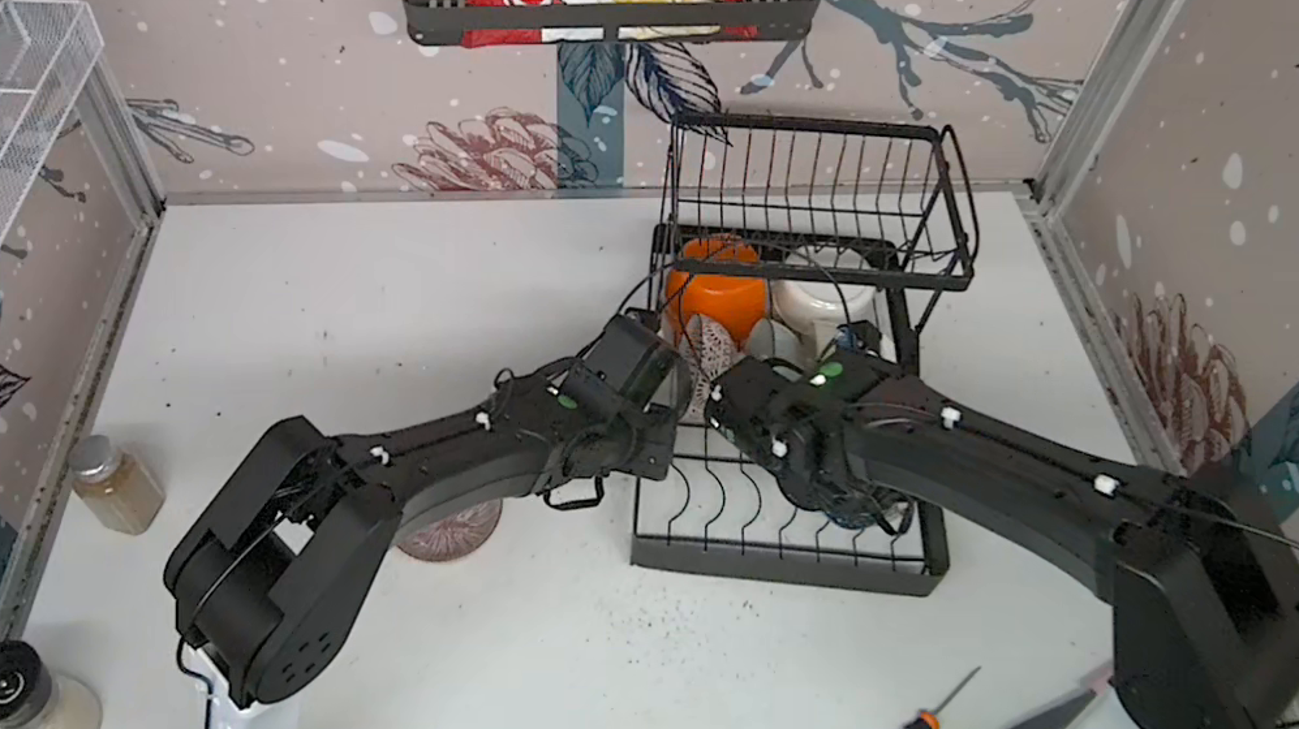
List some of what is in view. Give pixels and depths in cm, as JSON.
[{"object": "black round lid", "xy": [4, 665], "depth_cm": 74.2}, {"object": "glass jar with amber contents", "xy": [112, 483], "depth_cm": 88.2}]
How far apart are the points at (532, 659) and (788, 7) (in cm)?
66.4
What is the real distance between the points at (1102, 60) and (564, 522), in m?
0.823
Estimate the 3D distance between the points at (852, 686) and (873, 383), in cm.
37.1
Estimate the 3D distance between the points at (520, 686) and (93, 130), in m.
0.823
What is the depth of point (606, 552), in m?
0.921
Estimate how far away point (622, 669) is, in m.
0.854
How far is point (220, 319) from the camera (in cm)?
112.5
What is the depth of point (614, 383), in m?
0.731
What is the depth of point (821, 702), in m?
0.834
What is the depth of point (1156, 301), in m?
1.060
